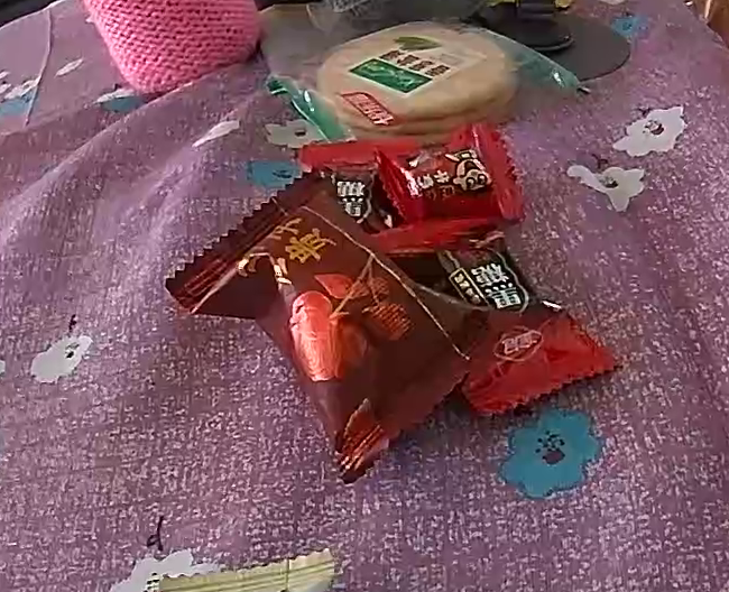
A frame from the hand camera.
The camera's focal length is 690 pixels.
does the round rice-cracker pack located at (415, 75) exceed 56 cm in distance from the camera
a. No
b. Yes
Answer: a. No
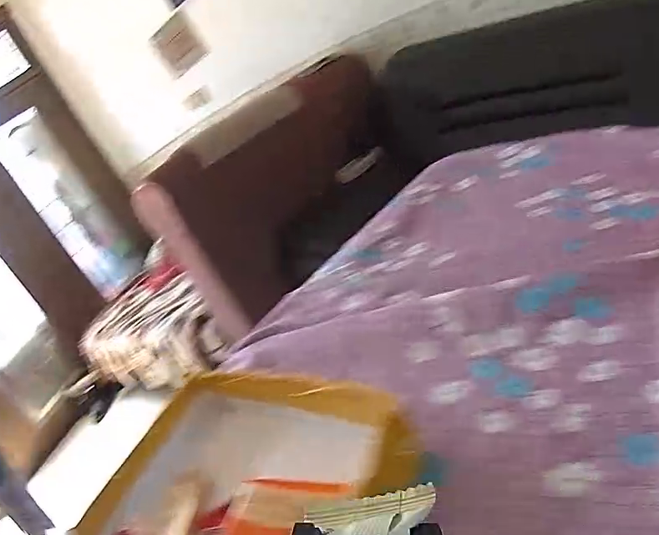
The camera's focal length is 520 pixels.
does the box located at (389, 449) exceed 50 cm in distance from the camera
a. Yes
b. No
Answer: b. No
